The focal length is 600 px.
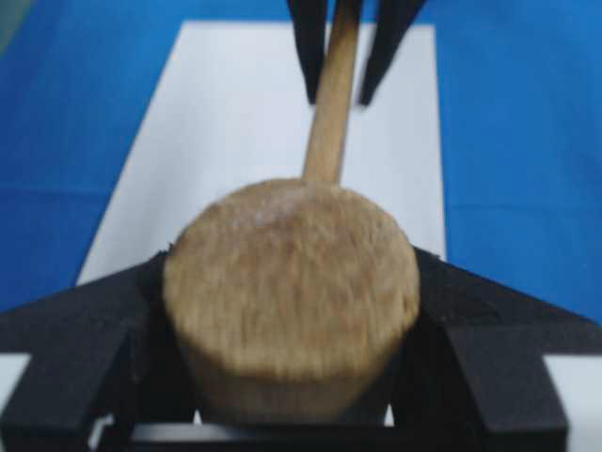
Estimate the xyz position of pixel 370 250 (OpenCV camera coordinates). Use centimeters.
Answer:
(1.3, 0.5, 9.9)

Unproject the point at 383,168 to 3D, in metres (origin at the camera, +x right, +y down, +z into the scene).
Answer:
(0.064, -0.038, 0.420)

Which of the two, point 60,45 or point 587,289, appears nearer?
point 587,289

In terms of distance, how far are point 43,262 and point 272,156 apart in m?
0.171

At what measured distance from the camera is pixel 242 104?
1.551 feet

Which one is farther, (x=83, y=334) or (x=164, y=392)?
(x=164, y=392)

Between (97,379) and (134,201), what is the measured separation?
1.109 feet

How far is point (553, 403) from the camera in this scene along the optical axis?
88 mm

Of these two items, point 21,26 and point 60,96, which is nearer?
point 60,96

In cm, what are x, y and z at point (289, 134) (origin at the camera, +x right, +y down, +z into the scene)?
(-0.2, -6.6, 44.7)

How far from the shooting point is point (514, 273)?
366mm

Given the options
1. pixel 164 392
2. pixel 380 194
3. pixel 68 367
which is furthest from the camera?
pixel 380 194

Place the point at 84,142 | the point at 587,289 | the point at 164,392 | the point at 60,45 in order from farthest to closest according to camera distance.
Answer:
the point at 60,45, the point at 84,142, the point at 587,289, the point at 164,392

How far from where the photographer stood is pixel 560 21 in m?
0.527

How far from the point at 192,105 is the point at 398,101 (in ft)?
0.531

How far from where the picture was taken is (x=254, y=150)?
1.442 ft

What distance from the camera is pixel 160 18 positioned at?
1.843ft

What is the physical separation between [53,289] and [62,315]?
30.4 cm

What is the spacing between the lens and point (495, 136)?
0.442m

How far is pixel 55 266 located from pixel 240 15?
0.297 meters

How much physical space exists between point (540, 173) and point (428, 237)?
0.103 m

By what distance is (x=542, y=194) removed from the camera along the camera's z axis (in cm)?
40.5

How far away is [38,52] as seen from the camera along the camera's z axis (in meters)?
0.540
